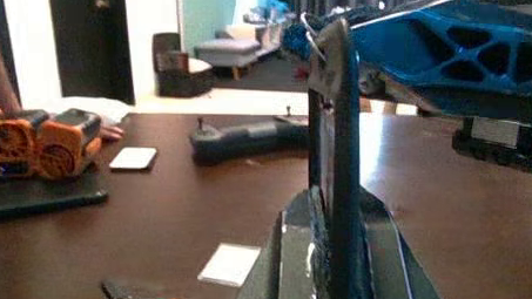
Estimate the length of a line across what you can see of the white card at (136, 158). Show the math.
Real span ≈ 5.5 cm
Opposite edges: (115, 158), (153, 158)
Apparent span = 153 - 115 = 38 px
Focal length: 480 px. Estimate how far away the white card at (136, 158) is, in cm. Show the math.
Depth = focal length * real span / apparent span = 480 * 5.5 / 38 = 69.5 cm
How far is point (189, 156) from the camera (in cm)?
73.5
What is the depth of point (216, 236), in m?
0.499
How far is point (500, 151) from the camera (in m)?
0.126
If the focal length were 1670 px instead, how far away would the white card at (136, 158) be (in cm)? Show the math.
Depth = focal length * real span / apparent span = 1670 * 5.5 / 38 = 241.7 cm
